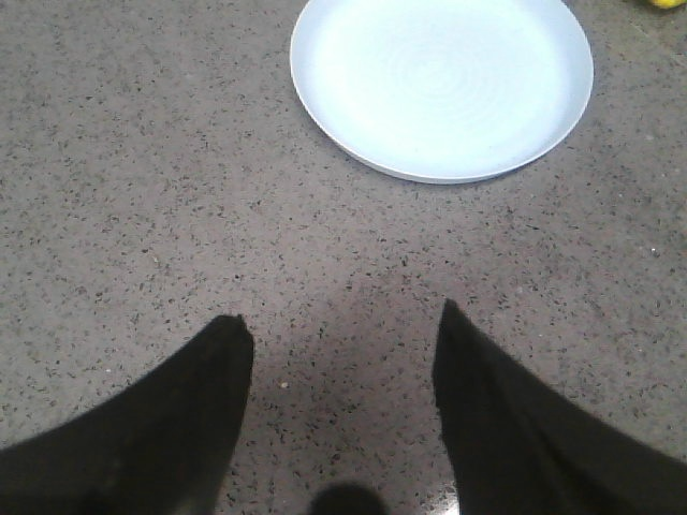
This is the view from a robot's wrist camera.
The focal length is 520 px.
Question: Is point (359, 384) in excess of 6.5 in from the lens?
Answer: yes

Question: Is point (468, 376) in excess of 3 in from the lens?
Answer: yes

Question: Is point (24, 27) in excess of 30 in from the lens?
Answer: no

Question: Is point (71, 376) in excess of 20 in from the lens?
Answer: no

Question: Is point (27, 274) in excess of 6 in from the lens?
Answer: yes

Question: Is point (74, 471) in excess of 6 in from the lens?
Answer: no

